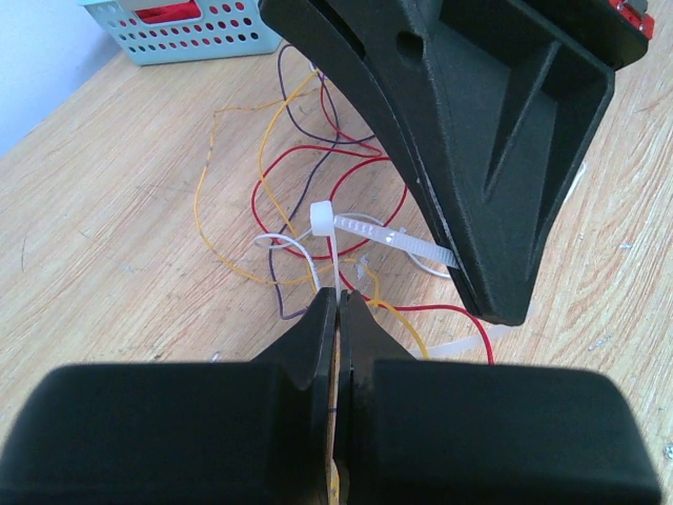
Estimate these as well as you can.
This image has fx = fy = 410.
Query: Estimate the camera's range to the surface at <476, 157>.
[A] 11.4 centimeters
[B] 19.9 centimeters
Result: [A]
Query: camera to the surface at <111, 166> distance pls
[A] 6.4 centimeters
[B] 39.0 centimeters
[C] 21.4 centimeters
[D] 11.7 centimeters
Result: [B]
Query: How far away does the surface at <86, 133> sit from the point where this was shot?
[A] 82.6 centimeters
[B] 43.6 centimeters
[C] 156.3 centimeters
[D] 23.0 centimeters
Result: [B]
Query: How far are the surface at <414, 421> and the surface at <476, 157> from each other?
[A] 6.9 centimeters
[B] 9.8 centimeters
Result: [B]
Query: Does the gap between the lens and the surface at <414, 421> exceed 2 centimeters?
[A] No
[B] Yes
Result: [B]
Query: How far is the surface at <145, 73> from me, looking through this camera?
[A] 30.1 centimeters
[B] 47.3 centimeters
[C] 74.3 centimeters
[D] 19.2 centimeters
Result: [B]
